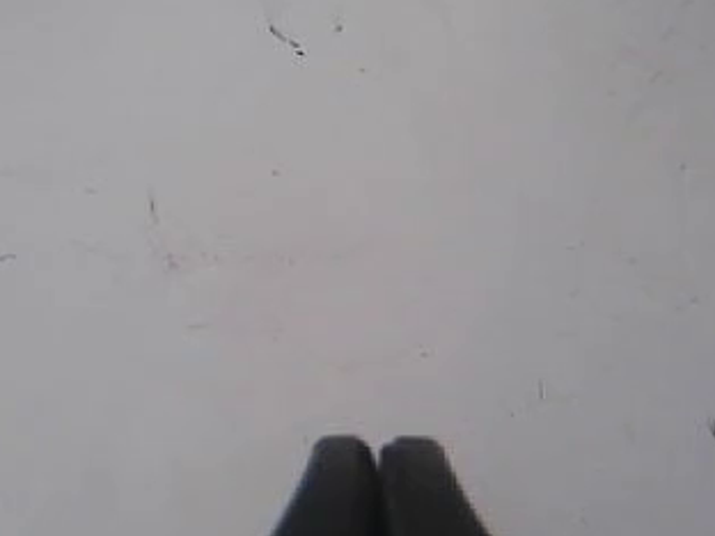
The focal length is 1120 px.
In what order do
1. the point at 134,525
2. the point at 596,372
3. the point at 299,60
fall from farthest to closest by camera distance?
the point at 299,60 → the point at 596,372 → the point at 134,525

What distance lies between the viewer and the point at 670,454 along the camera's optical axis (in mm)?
279

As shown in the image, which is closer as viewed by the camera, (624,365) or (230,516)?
(230,516)

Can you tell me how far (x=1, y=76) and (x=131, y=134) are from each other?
0.134 ft

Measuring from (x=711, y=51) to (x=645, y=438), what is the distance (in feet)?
0.514

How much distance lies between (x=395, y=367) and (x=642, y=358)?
6.7 centimetres

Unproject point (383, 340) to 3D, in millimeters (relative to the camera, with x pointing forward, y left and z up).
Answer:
(284, -7, -18)

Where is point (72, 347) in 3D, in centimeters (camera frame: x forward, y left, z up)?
(26.3, 6.6, -1.8)

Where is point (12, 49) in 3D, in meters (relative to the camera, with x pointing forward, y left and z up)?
(0.321, 0.099, 0.063)

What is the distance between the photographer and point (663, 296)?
12.22 inches

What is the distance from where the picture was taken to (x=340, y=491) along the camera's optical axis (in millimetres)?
102

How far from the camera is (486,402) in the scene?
0.278 meters

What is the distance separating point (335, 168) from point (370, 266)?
0.035 m

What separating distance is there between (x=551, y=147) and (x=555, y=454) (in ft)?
0.340

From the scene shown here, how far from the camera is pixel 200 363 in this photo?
268mm

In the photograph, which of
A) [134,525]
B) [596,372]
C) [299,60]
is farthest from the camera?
[299,60]

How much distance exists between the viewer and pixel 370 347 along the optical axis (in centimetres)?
28.2

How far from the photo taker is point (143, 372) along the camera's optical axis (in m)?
0.263

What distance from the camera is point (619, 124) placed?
34.8 centimetres

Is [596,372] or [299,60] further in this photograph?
[299,60]

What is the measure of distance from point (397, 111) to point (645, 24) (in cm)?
10.2

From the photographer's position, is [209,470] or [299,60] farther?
[299,60]

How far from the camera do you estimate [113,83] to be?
32.1cm
